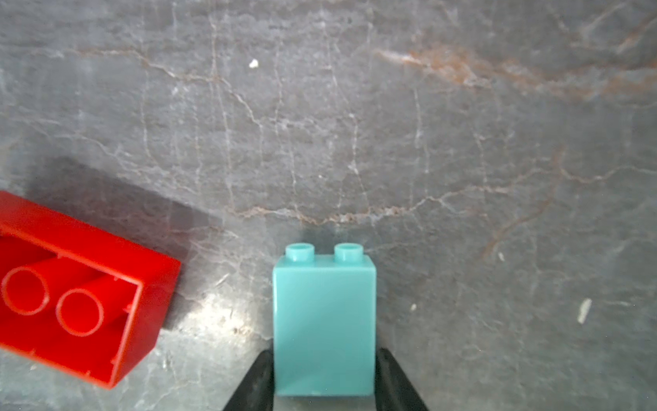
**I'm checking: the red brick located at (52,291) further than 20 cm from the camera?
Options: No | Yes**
No

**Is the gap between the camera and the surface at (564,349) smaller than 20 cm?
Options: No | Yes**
Yes

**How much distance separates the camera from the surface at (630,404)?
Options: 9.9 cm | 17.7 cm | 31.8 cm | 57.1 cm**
9.9 cm

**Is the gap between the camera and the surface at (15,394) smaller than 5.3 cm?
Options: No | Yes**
No

